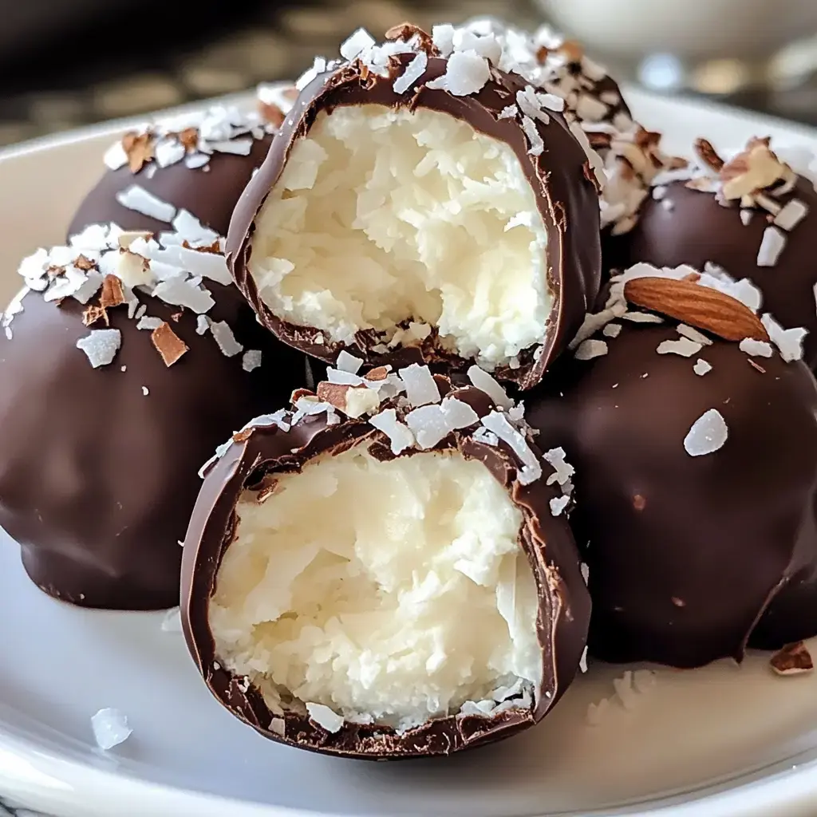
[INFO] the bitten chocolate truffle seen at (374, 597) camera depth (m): 0.169
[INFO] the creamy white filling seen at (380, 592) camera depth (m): 0.169
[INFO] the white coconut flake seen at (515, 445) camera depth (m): 0.162
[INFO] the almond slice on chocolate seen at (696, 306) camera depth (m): 0.184
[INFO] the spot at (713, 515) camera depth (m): 0.176
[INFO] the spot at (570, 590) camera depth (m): 0.161
